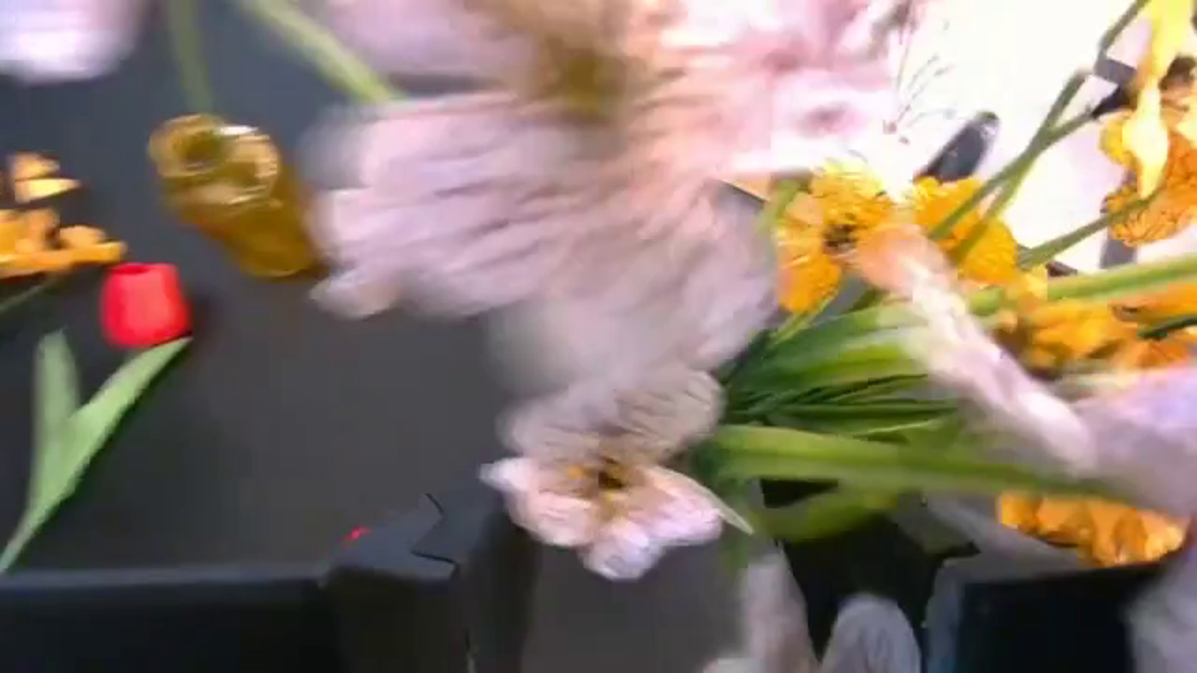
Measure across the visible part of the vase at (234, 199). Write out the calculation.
Real size ≈ 5.9 cm
Opposite edges: (205, 235), (276, 149)
Size in pixels = √((276 − 205)² + (235 − 149)²) = 112 px
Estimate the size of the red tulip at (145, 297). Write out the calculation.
Real size ≈ 4.7 cm
Opposite edges: (145, 264), (145, 346)
Size in pixels = 346 − 264 = 82 px
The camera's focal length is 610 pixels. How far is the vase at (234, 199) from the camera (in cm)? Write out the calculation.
Depth = focal length × real size / size in pixels = 610 × 5.9 / 112 = 32.1 cm
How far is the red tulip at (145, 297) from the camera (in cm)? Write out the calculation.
Depth = focal length × real size / size in pixels = 610 × 4.7 / 82 = 35.0 cm
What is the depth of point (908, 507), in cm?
7.2
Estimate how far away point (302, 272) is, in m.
0.382
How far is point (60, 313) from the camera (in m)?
0.365
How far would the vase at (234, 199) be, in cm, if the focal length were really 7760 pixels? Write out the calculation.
Depth = focal length × real size / size in pixels = 7760 × 5.9 / 112 = 408.8 cm
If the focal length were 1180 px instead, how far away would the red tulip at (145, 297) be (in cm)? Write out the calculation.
Depth = focal length × real size / size in pixels = 1180 × 4.7 / 82 = 67.6 cm
